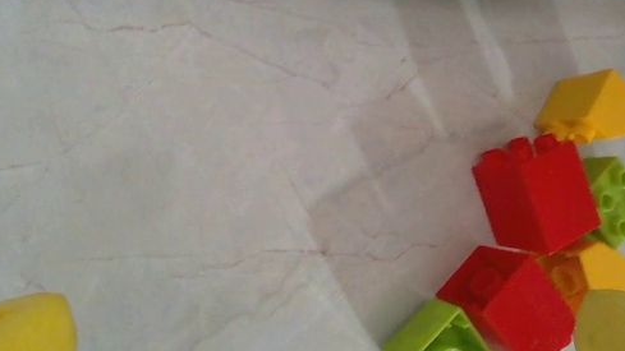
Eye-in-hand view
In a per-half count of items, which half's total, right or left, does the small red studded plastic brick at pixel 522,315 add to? right
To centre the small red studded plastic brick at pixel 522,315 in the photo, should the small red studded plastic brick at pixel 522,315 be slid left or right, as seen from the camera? left
